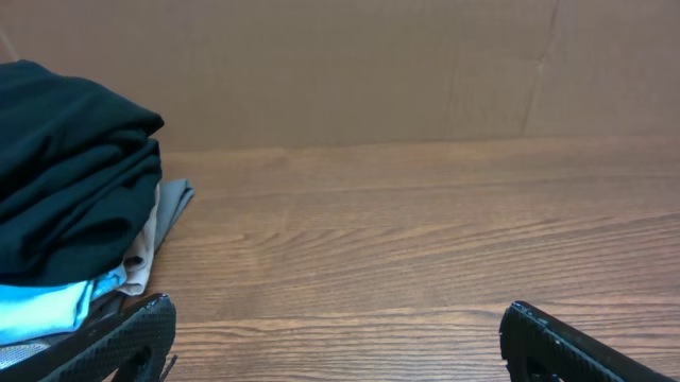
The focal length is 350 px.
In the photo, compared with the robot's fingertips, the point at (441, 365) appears lower.
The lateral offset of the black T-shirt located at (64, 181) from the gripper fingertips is 22.8 cm to the left.
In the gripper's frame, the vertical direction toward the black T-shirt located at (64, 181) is down.
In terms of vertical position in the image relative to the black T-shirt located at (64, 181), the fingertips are further down.
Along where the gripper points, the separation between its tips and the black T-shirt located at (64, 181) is 18.4 cm.
